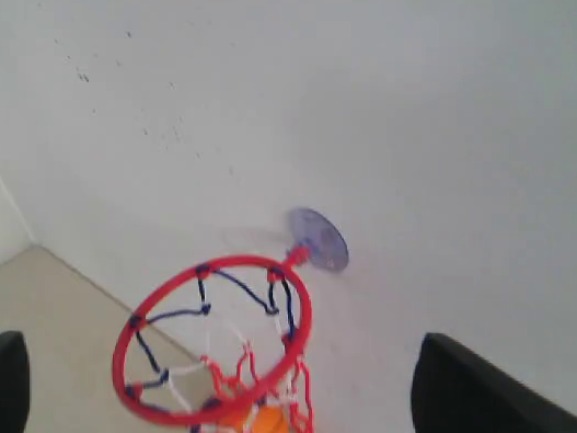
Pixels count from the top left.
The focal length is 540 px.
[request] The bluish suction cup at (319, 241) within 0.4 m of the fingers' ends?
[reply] yep
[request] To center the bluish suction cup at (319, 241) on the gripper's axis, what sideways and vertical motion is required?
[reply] 0.049 m right, then 0.031 m down
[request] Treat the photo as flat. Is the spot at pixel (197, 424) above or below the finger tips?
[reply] below
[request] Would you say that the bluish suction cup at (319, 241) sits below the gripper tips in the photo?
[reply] nope
